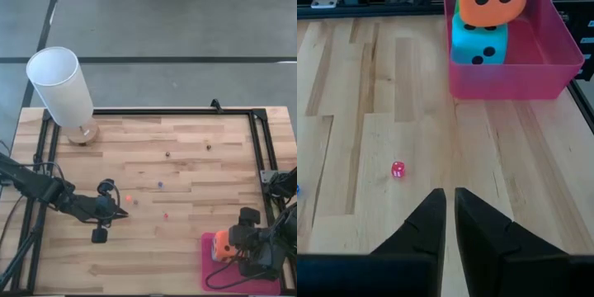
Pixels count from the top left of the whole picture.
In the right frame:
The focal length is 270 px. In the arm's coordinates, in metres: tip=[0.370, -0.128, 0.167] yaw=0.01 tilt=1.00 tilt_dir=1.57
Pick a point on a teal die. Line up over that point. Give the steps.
Teal die: at (480, 43)
Where the gripper would land: (435, 285)
Gap right in the image ≈ 0.066 m
Gap up in the image ≈ 0.296 m
Image right, in the arm's axes = (cos(yaw), sin(yaw)) = (cos(0.01), sin(0.01)) = (1.000, 0.010)
Image up, in the arm's axes = (-sin(yaw), cos(yaw)) = (-0.010, 1.000)
Move = gap right × image right + gap up × image up = 0.066 × (1.000, 0.010) + 0.296 × (-0.010, 1.000) = (0.063, 0.297) m
Goal = tip + move = (0.370, -0.128) + (0.063, 0.297) = (0.433, 0.169) m
Distance to move = √(0.063² + 0.297²) = 0.304 m
Lined up before the move (within 0.02 m)? 0.304 ≥ 0.02, so no
